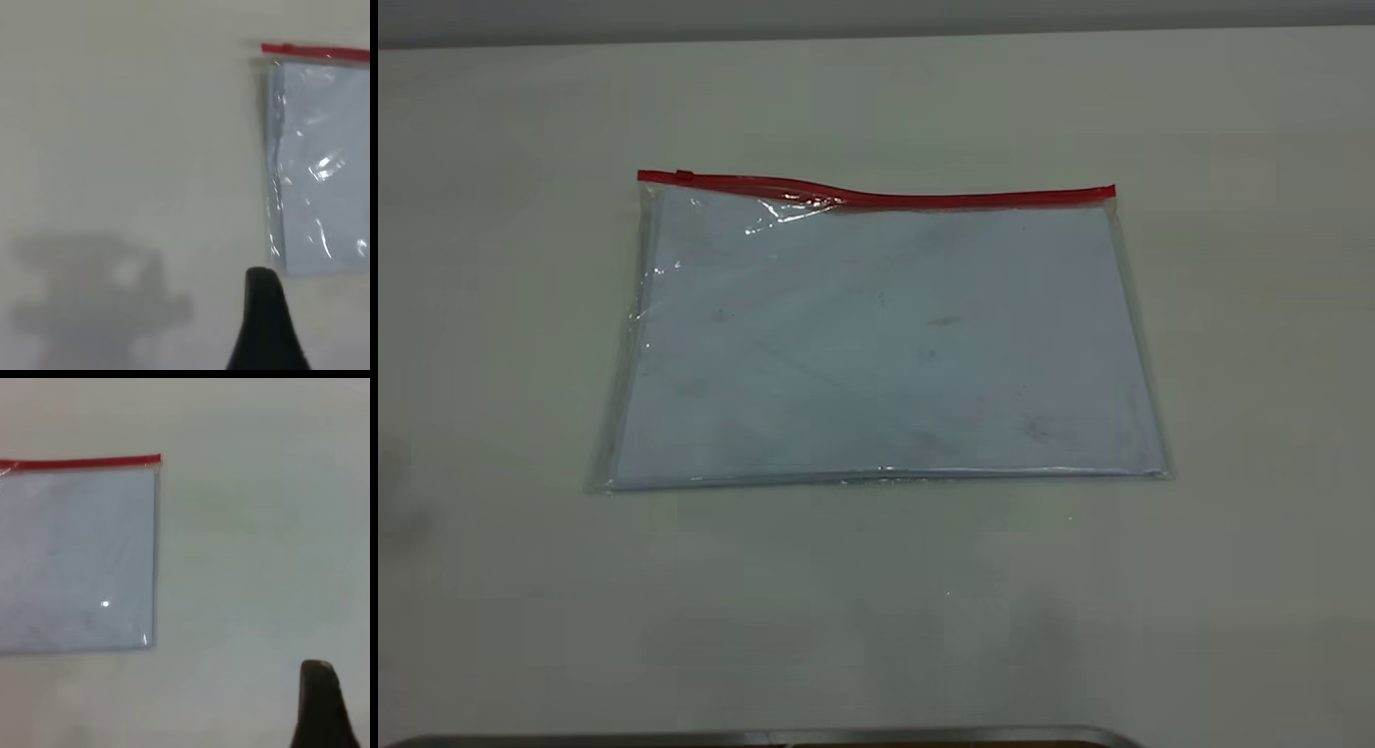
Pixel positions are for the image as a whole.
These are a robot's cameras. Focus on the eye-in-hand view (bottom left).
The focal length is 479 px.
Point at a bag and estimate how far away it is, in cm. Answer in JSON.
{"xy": [69, 559], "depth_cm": 56.3}
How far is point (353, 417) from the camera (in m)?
0.598
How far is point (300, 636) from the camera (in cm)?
51.8
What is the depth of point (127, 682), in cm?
51.5
